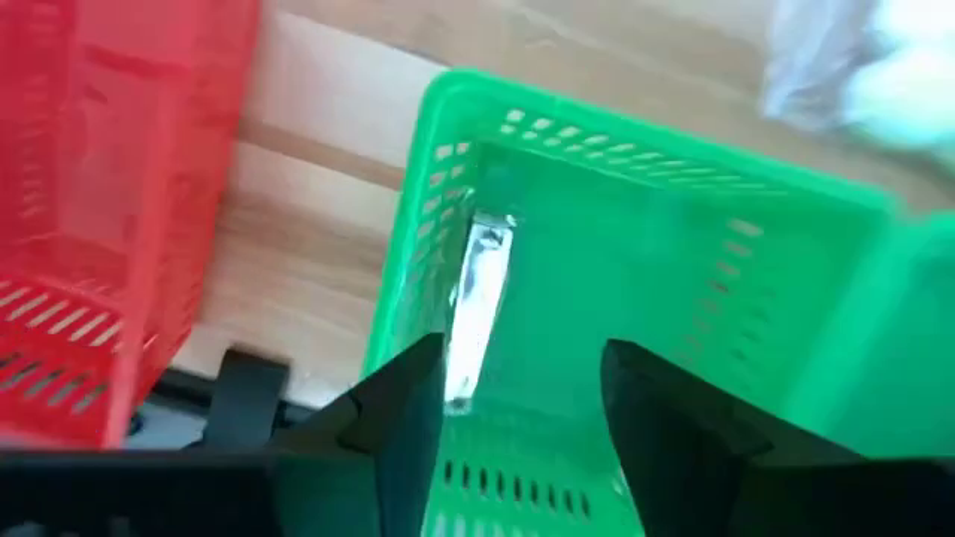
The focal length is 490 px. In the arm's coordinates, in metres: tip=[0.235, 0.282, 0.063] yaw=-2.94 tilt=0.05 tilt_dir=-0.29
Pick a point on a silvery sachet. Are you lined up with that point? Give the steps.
Silvery sachet: at (481, 299)
Where the gripper would land: (515, 258)
Offset right in the image ≈ -0.012 m
Offset up in the image ≈ -0.012 m
Image right, in the arm's axes = (cos(yaw), sin(yaw)) = (cos(-2.94), sin(-2.94)) = (-0.980, -0.200)
Image up, in the arm's axes = (-sin(yaw), cos(yaw)) = (0.200, -0.980)
Move = offset right × image right + offset up × image up = -0.012 × (-0.980, -0.200) + (-0.012) × (0.200, -0.980) = (0.009, 0.014) m
Target = tip + move = (0.235, 0.282) + (0.009, 0.014) = (0.244, 0.296) m
Distance to move = √(0.009² + 0.014²) = 0.017 m
Lined up (within 0.02 m)? 0.017 < 0.02, so yes
